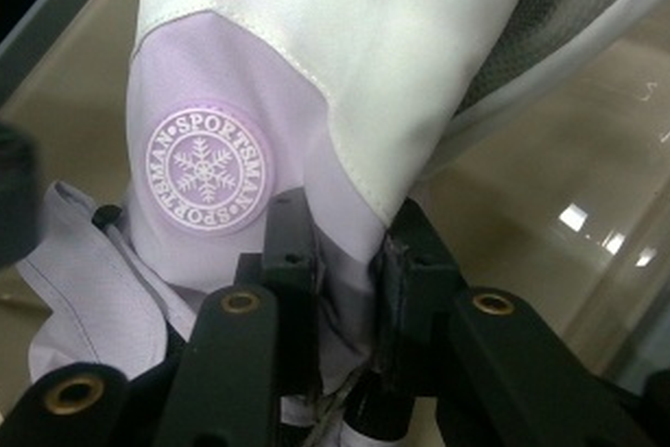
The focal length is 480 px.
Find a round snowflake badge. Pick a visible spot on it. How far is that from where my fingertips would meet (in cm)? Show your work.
Where the fingertips would meet: pixel (329, 236), depth ≈ 11.2 cm
Round snowflake badge: pixel (208, 171), depth ≈ 8.8 cm
Forward = object depth - fingertip depth = 8.8 - 11.2 = -2.4 cm
Right of the fingertips ≈ -2.4 cm
Down from the fingertips ≈ -1.4 cm
Total distance = sqrt(forward^2 + right^2 + down^2) = sqrt((-2.4)^2 + (-2.4)^2 + (-1.4)^2) = 3.7 cm
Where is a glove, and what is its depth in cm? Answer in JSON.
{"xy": [343, 308], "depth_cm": 8.8}
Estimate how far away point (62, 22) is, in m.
0.168
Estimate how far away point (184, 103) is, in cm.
8.6
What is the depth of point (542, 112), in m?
0.172
